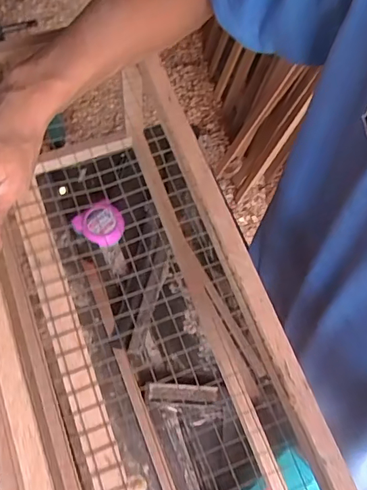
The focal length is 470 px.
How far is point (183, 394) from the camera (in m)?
0.625
